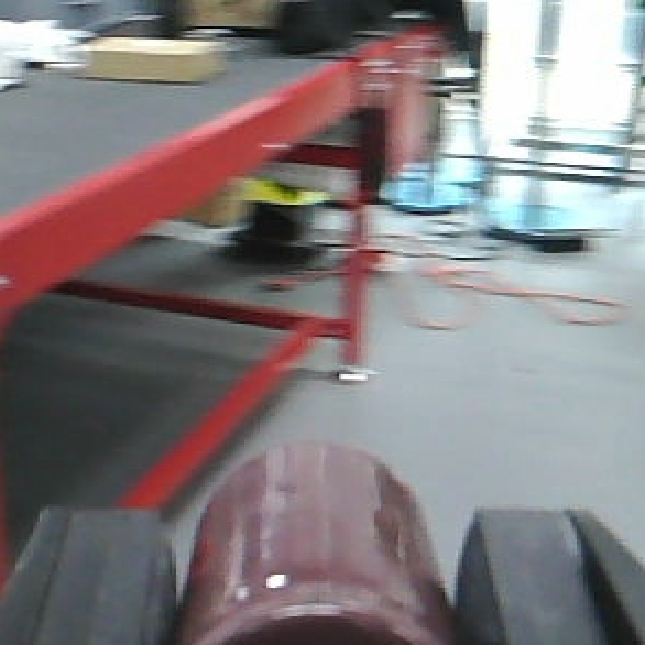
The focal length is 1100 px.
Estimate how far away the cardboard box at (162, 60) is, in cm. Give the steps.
Physical size ~ 22.4 cm
Endpoints: (91, 57), (223, 63)
Apparent size = sqrt((223 - 91)**2 + (63 - 57)**2) = 132 px
Depth = focal length * physical size / apparent size = 1100 * 22.4 / 132 = 186.7 cm
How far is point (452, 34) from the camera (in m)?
2.456
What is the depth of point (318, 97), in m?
1.898
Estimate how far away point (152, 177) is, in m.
1.422
